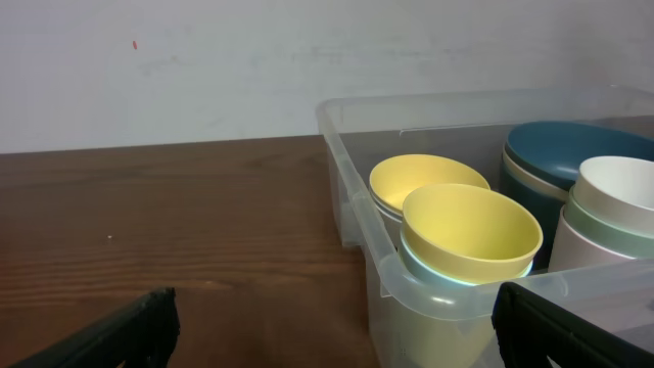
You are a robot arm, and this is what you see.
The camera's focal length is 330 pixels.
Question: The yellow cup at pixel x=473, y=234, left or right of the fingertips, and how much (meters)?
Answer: Should be 0.096 m right.

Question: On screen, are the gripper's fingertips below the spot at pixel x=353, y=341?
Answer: No.

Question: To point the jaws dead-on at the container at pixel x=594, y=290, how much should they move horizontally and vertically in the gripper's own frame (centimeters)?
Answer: Shift 12.2 cm right and 3.7 cm down.

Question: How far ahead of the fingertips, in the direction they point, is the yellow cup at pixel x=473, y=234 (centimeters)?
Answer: 11.2 cm in the pointing direction.

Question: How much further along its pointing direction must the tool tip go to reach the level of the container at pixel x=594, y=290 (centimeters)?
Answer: 4.3 cm forward.

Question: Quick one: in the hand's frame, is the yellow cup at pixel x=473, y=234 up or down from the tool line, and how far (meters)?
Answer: Move 0.053 m down.

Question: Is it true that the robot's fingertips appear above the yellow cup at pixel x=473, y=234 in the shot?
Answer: No.

